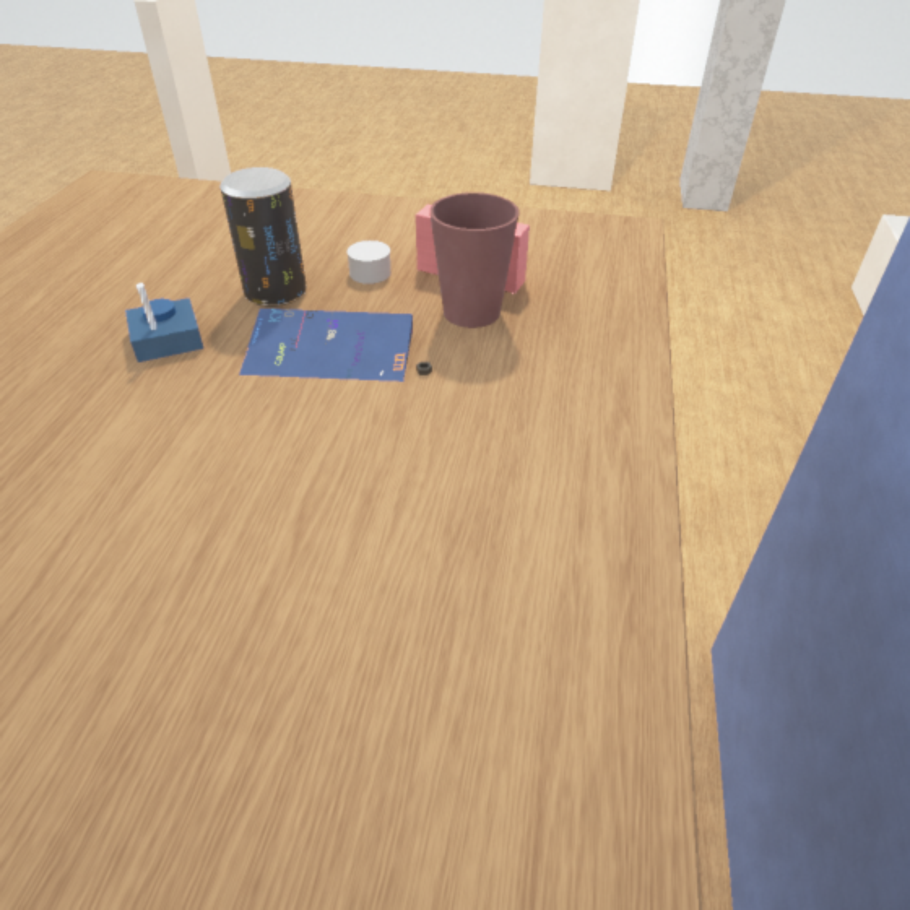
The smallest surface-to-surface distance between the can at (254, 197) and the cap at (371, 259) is 5 centimetres.
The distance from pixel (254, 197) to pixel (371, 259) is 14 centimetres.
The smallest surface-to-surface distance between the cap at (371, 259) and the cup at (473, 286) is 8 centimetres.
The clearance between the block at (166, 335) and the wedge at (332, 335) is 4 centimetres.
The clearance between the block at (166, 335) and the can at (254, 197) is 6 centimetres.
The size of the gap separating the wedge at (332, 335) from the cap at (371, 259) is 9 centimetres.
